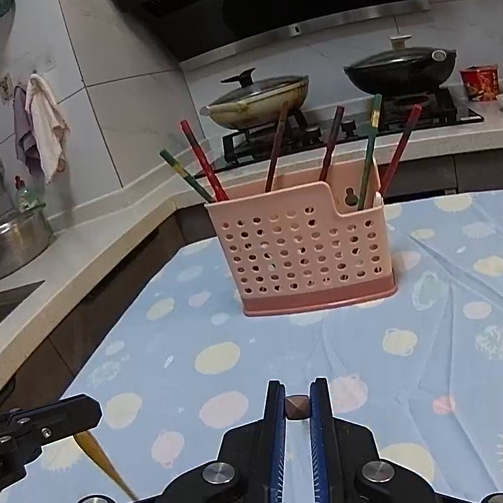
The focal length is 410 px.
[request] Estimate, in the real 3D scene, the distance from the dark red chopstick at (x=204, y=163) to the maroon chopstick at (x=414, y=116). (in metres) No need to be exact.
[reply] 0.24 m
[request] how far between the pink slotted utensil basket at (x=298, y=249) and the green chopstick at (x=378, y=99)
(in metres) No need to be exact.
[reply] 0.19 m
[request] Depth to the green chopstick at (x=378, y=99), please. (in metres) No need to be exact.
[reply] 0.40 m
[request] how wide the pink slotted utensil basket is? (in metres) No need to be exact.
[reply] 0.18 m
